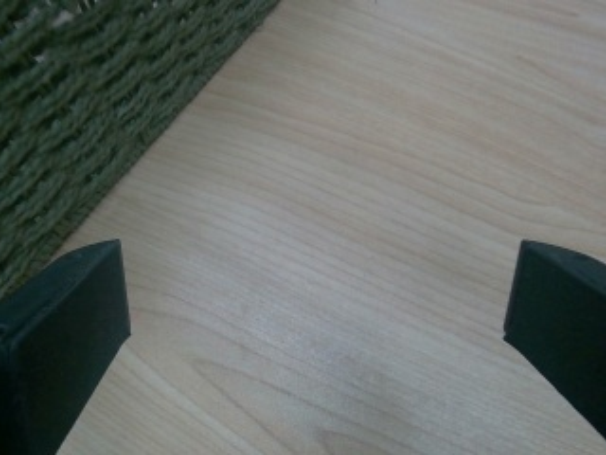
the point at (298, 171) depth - 19 centimeters
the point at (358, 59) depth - 23 centimeters
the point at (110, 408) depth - 14 centimeters
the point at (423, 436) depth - 14 centimeters
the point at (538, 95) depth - 22 centimeters
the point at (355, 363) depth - 15 centimeters
